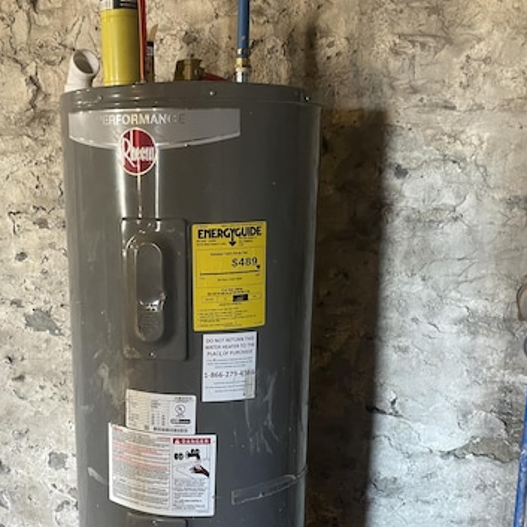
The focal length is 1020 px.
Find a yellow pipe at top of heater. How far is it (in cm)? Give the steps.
Location: (120, 47)
Endpoints: (118, 9), (121, 82)
Size in the image = √((121 - 118)² + (82 - 9)²) = 73 px
True size ≈ 13.0 cm
Depth = focal length × true size / size in the image = 1020 × 13.0 / 73 = 181.6 cm
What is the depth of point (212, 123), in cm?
171.3
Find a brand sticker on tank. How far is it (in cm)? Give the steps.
Location: (156, 126)
Endpoints: (69, 127), (241, 124)
Size in the image = √((241 - 69)² + (127 - 124)²) = 172 px
True size ≈ 29.0 cm
Depth = focal length × true size / size in the image = 1020 × 29.0 / 172 = 172.0 cm
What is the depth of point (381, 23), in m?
2.06
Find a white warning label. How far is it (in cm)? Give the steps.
Location: (161, 472)
Endpoints: (109, 457), (214, 487)
Size in the image = √((214 - 109)² + (487 - 457)²) = 109 px
True size ≈ 20.0 cm
Depth = focal length × true size / size in the image = 1020 × 20.0 / 109 = 187.2 cm
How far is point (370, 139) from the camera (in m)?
2.12
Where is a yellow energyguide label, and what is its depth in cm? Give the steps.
Location: (229, 275)
Endpoints: (226, 329), (232, 224)
Size in the image = √((232 - 226)² + (329 - 224)²) = 105 px
True size ≈ 18.2 cm
Depth = focal length × true size / size in the image = 1020 × 18.2 / 105 = 176.8 cm
